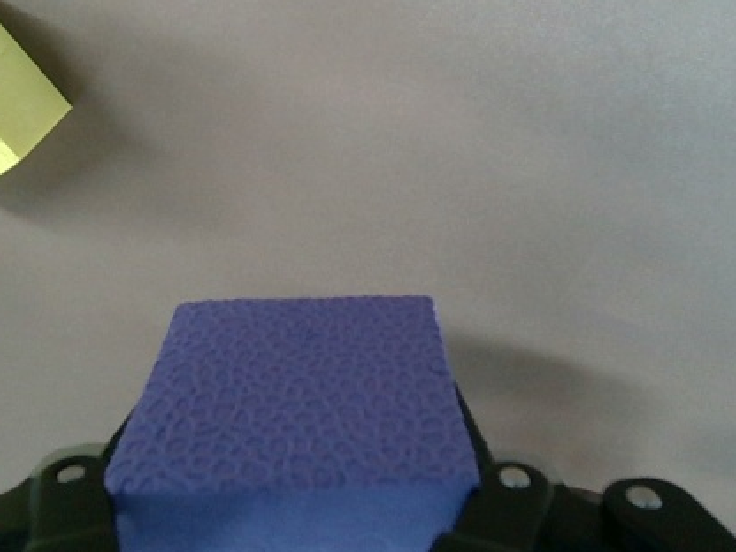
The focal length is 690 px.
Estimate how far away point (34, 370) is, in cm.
31.8
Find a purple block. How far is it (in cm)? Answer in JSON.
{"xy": [294, 455], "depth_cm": 10.9}
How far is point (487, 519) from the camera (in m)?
0.101
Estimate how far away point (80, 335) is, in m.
0.313
